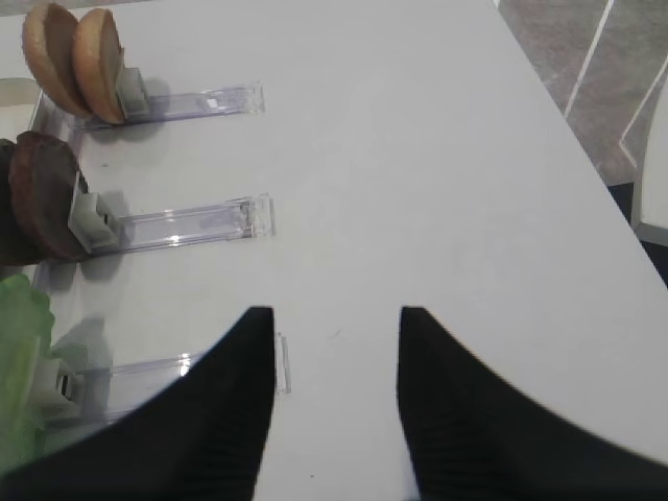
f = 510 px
Between the surface at (3,76) and the surface at (204,216), the object deeper in the scene is the surface at (3,76).
Relative to the camera, the surface at (645,434) sits at a depth of 29.4 centimetres.
Along the camera's viewing axis, the surface at (354,333) is 32.5 centimetres out.
From the lens, the surface at (628,273) is about 35.9 centimetres away.
